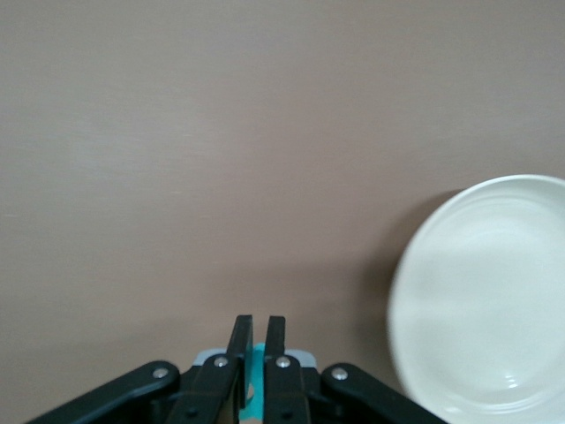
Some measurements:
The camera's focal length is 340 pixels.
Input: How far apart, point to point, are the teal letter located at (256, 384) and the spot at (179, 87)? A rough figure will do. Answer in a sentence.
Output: The real-world distance between the teal letter located at (256, 384) and the spot at (179, 87) is approximately 20 cm.
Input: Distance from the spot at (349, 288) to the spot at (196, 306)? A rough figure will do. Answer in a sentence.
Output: The vector from the spot at (196, 306) to the spot at (349, 288) has a length of 11 cm.
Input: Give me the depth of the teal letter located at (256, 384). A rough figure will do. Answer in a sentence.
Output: The teal letter located at (256, 384) sits 15 cm from the camera.
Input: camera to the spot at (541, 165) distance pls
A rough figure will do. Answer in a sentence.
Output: Relative to the camera, the spot at (541, 165) sits at a depth of 27 cm.
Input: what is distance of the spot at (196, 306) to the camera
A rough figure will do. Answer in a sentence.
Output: The range from the camera to the spot at (196, 306) is 25 cm.
